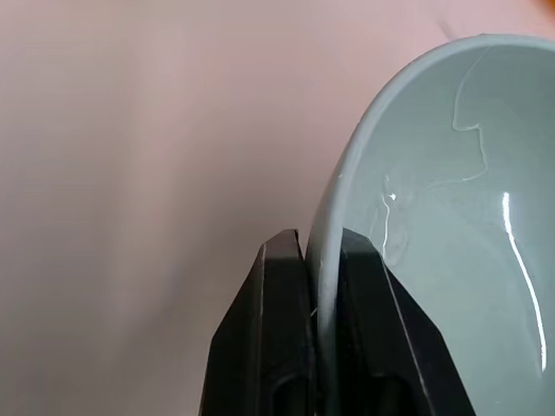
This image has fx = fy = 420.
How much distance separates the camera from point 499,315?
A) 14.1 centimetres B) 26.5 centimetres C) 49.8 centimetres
A
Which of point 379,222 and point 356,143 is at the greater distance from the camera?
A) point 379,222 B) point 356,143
A
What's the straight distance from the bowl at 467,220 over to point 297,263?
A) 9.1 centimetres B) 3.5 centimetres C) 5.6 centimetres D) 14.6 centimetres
A
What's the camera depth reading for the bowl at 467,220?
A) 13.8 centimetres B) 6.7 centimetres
A
